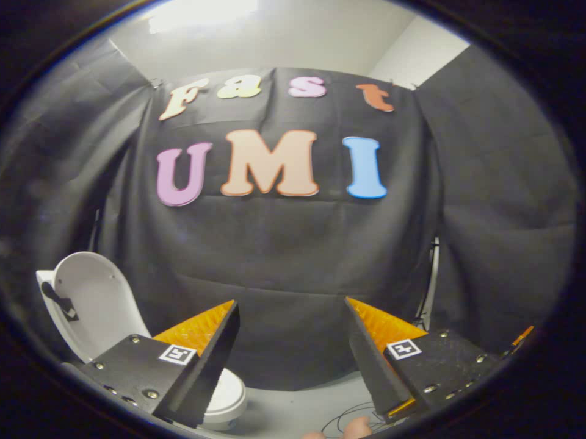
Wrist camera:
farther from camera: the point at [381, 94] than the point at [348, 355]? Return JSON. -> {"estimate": true}
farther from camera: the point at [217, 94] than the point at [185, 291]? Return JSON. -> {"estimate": true}
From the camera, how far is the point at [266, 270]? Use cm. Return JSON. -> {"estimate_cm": 69}
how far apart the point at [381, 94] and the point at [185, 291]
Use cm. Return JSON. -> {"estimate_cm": 148}
